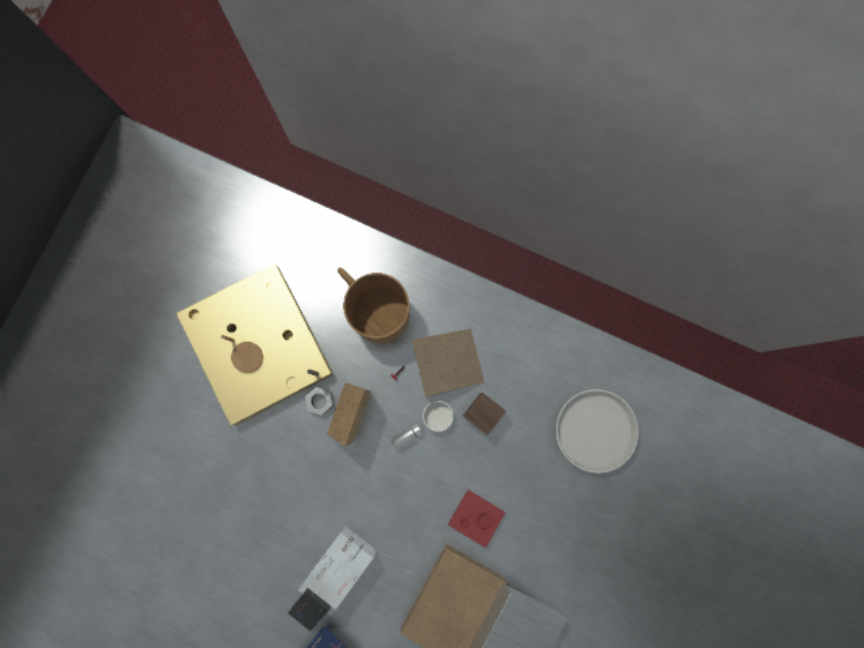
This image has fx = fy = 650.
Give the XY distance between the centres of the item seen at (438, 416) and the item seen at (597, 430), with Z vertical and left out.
Approx. 24.7 cm.
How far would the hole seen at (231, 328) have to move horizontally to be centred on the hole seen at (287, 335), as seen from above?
Approx. 8.8 cm.
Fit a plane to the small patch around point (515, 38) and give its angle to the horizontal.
Approx. 90 deg.
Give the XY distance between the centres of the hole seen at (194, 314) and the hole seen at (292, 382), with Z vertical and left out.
Approx. 18.8 cm.
